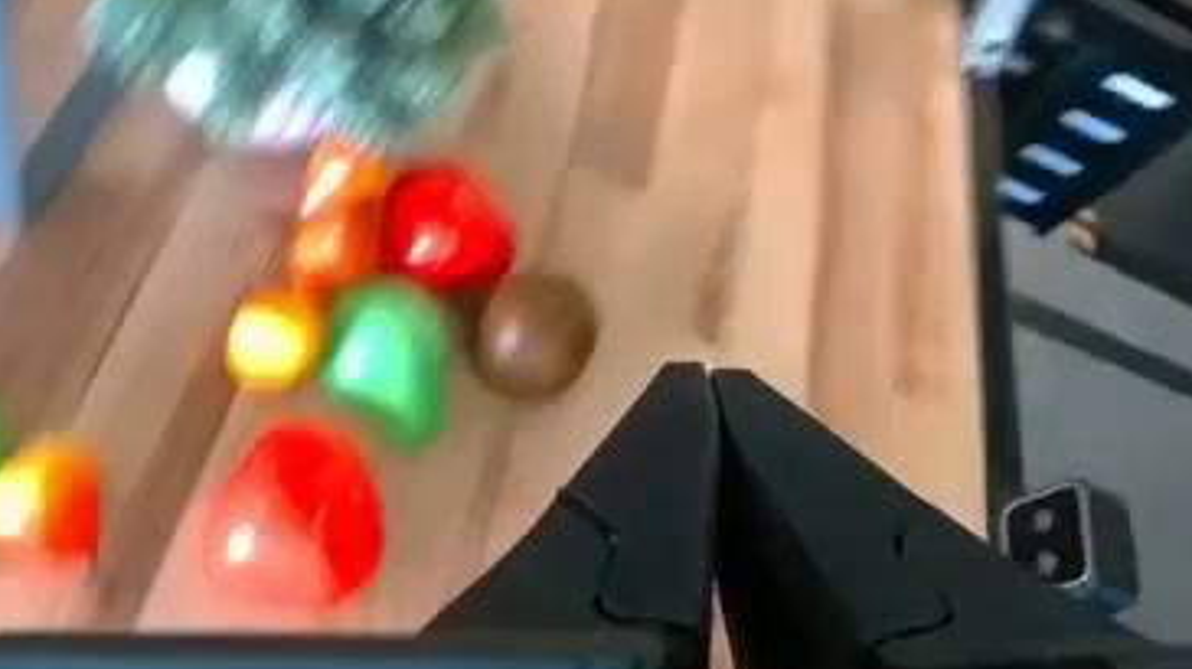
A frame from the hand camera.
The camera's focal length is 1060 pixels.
The fruit is approximately 4.4 centimeters in width.
The estimated depth of the fruit from the camera is 36.9 centimeters.
